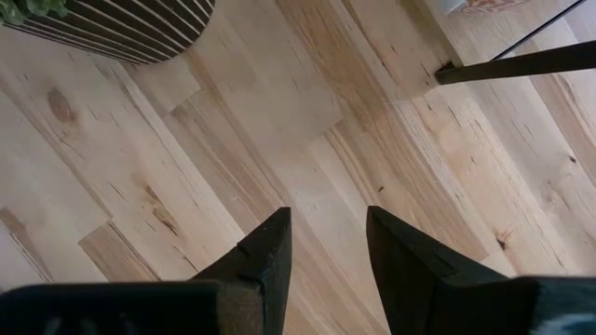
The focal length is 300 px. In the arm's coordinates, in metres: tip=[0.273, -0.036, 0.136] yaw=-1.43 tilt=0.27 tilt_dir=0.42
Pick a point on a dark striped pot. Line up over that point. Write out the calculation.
Dark striped pot: at (137, 32)
Going straight down, the gripper lands at: (329, 172)
Offset right in the picture: about -0.117 m
Offset up in the picture: about 0.093 m
Picture right, in the arm's axes = (cos(yaw), sin(yaw)) = (cos(-1.43), sin(-1.43)) = (0.140, -0.990)
Picture up, in the arm's axes = (-sin(yaw), cos(yaw)) = (0.990, 0.140)
Move = offset right * picture right + offset up * picture up = -0.117 * (0.140, -0.990) + 0.093 * (0.990, 0.140) = (0.076, 0.129) m
New position = tip + move = (0.273, -0.036) + (0.076, 0.129) = (0.349, 0.093) m
Distance to move = sqrt(0.076^2 + 0.129^2) = 0.150 m
Lined up to begin with (within 0.02 m)? 0.150 >= 0.02, so no
